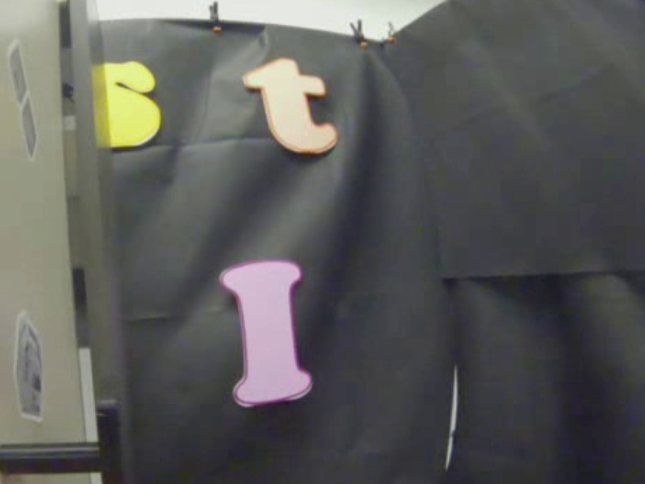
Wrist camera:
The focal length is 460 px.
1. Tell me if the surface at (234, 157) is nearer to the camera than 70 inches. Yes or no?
Yes
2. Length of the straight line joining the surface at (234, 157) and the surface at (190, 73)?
Approx. 10.4 inches
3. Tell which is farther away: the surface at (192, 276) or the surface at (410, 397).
The surface at (410, 397)
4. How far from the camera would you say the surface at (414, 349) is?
Approx. 39.5 inches
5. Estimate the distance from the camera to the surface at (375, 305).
Approx. 38.9 inches
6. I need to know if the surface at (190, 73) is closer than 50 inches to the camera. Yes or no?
Yes
